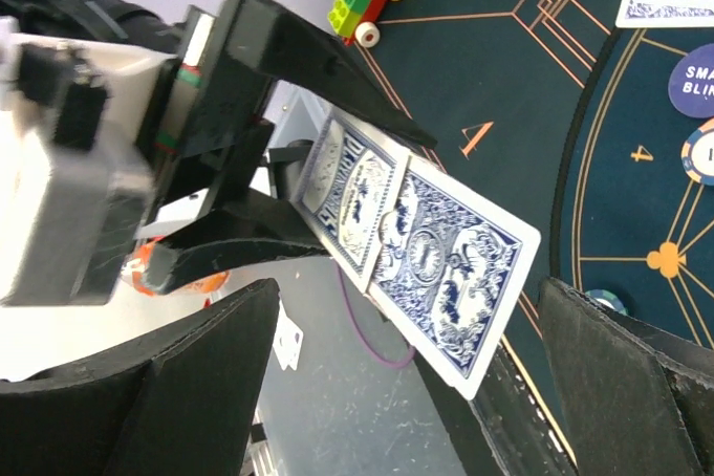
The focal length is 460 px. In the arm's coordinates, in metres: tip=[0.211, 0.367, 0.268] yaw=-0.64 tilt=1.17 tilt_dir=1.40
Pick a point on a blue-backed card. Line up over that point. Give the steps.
Blue-backed card: at (457, 253)
Spot straight below the gripper: (447, 310)
Gap right in the picture ≈ 0.006 m
Gap up in the picture ≈ 0.020 m
Picture right, in the arm's axes = (cos(yaw), sin(yaw)) = (cos(-0.64), sin(-0.64)) = (0.802, -0.597)
Picture up, in the arm's axes = (-sin(yaw), cos(yaw)) = (0.597, 0.802)
Move = gap right × picture right + gap up × picture up = 0.006 × (0.802, -0.597) + 0.020 × (0.597, 0.802) = (0.017, 0.012) m
Target = tip + move = (0.211, 0.367) + (0.017, 0.012) = (0.228, 0.379) m
Length of the move = √(0.017² + 0.012²) = 0.021 m
Lined up before moving (within 0.02 m)? 0.021 ≥ 0.02, so no
